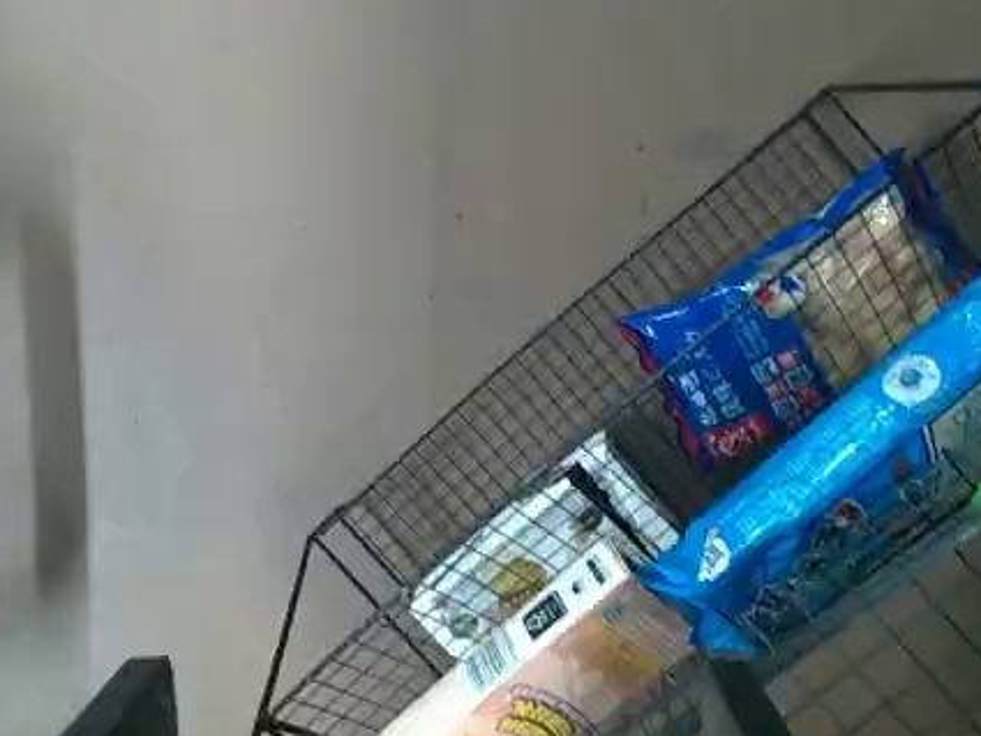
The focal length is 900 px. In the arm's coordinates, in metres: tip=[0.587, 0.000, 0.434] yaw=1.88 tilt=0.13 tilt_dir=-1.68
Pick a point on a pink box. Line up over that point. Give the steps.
Pink box: at (592, 640)
Where the gripper would land: (561, 396)
Offset right in the picture ≈ 0.022 m
Offset up in the picture ≈ -0.086 m
Picture right, in the arm's axes = (cos(yaw), sin(yaw)) = (cos(1.88), sin(1.88)) = (-0.304, 0.953)
Picture up, in the arm's axes = (-sin(yaw), cos(yaw)) = (-0.953, -0.304)
Move = offset right × picture right + offset up × picture up = 0.022 × (-0.304, 0.953) + (-0.086) × (-0.953, -0.304) = (0.075, 0.047) m
Goal = tip + move = (0.587, 0.000) + (0.075, 0.047) = (0.662, 0.047) m
Distance to move = √(0.075² + 0.047²) = 0.089 m
Lined up already (within 0.02 m)? 0.089 ≥ 0.02, so no
